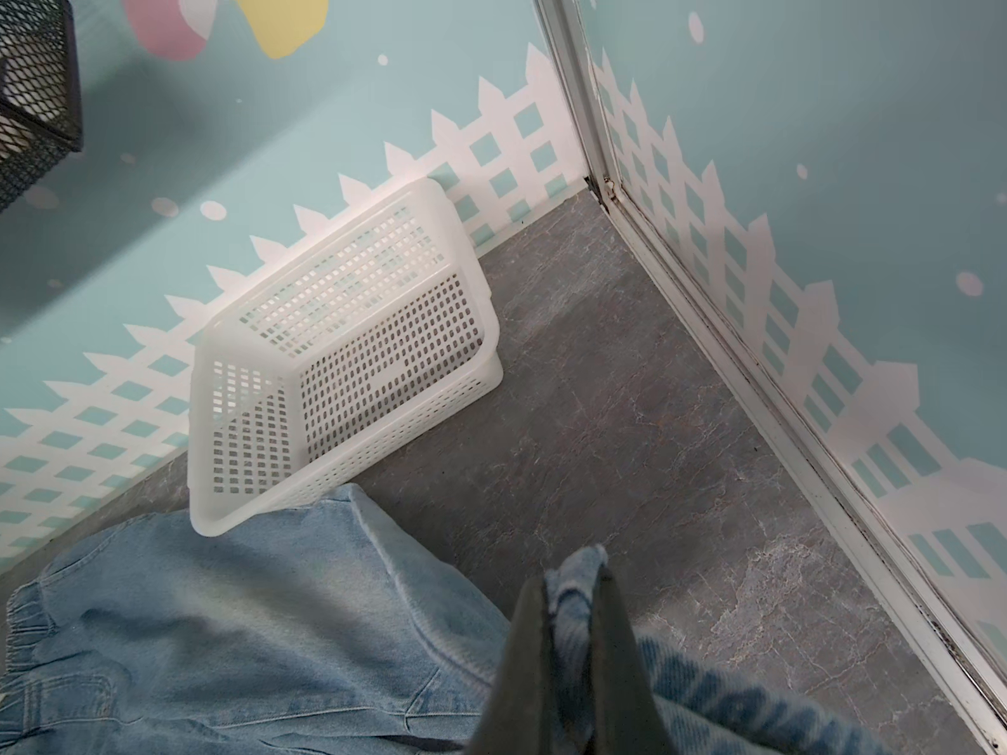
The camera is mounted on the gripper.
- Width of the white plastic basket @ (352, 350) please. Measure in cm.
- Roughly 34.9 centimeters.
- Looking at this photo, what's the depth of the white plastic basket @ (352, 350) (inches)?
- The depth is 22.6 inches.
